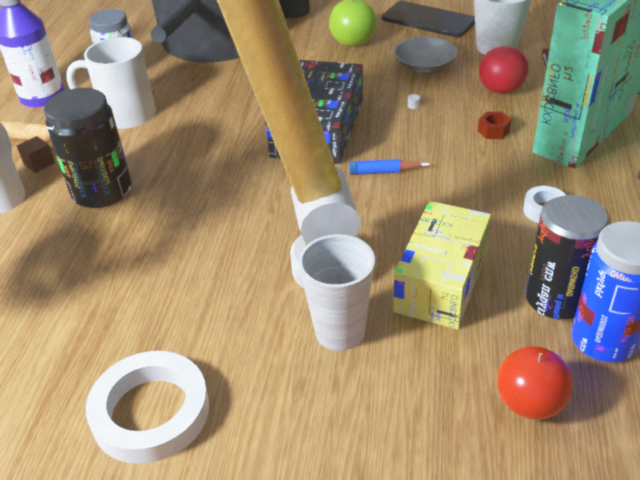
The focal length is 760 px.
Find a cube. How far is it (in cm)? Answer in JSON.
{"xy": [35, 154], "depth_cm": 103.1}
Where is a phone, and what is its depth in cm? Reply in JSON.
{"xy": [429, 18], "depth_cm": 131.1}
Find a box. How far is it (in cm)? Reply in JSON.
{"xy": [588, 77], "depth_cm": 90.6}
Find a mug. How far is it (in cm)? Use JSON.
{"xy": [119, 79], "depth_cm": 106.4}
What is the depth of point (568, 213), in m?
0.741
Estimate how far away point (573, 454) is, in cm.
68.3
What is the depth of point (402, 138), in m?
1.062
